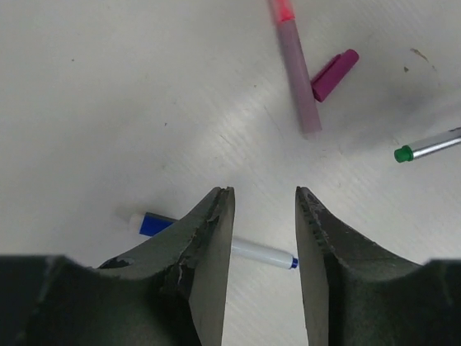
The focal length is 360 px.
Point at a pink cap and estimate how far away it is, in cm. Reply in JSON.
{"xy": [325, 82], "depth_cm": 24.1}
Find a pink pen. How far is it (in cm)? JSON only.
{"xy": [298, 73], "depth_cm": 23.7}
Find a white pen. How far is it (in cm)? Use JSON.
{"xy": [148, 224], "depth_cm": 21.4}
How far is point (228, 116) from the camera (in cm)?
23.5
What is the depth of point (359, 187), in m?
0.256
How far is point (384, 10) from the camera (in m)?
0.258
